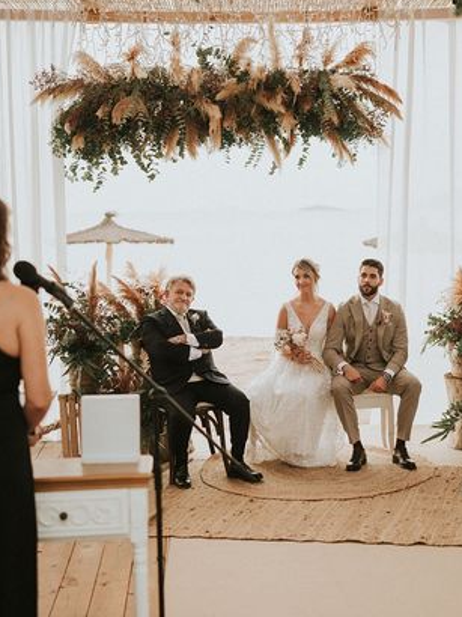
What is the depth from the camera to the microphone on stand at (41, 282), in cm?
262.3
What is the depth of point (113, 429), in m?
3.410
